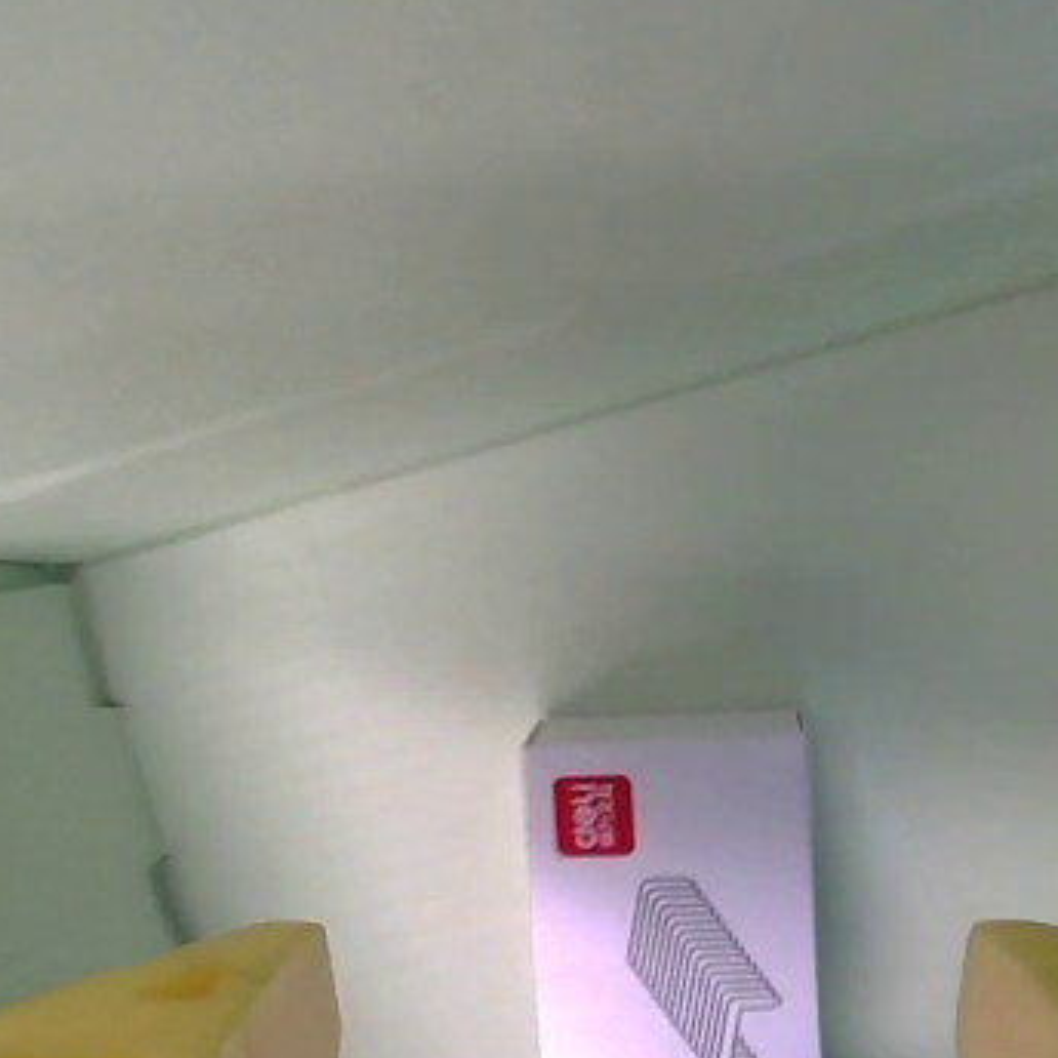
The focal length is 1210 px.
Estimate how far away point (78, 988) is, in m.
0.079
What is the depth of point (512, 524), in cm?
14.4
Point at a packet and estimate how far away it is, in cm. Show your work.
Location: (675, 970)
Endpoints: (537, 987), (816, 975)
Size in pixels = √((816 - 537)² + (987 - 975)²) = 279 px
Actual size ≈ 3.0 cm
Distance = focal length · actual size / size in pixels = 1210 · 3.0 / 279 = 13.0 cm
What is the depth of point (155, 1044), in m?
0.072
